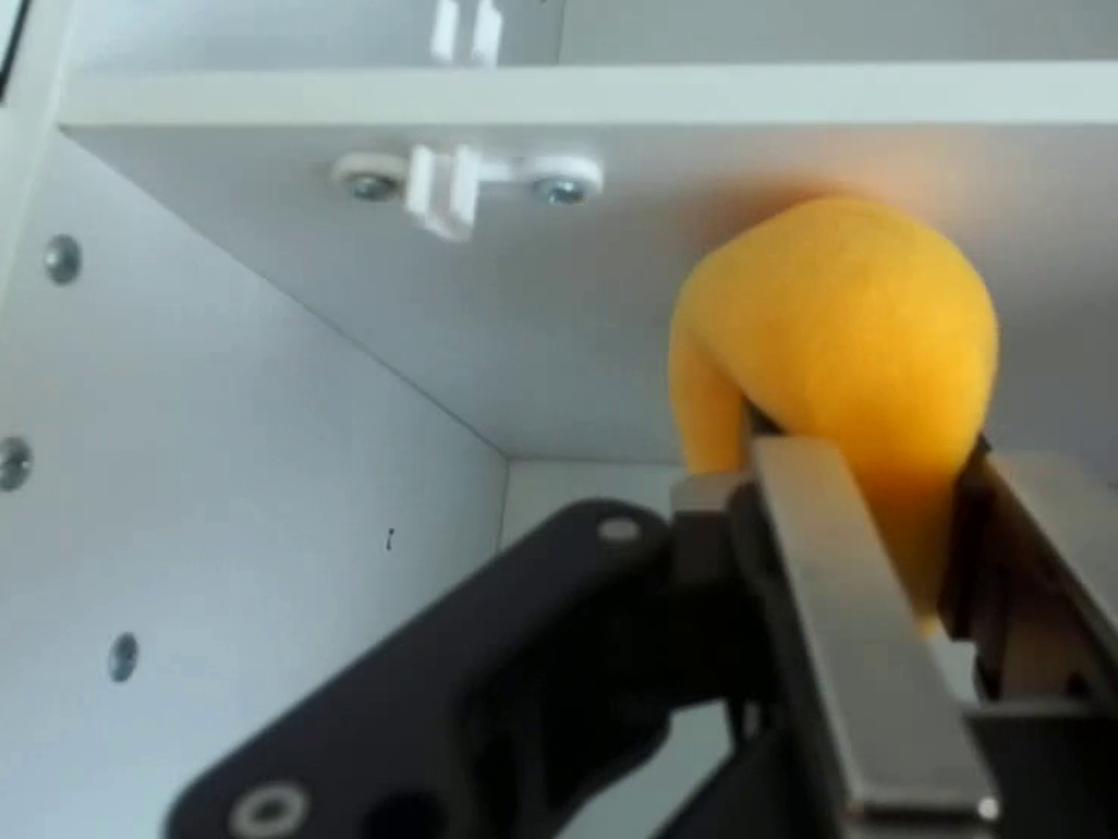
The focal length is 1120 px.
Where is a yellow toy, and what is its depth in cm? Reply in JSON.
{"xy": [836, 315], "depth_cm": 13.6}
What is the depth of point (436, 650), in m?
0.095
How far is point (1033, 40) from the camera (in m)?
0.450
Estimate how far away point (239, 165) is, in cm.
17.9
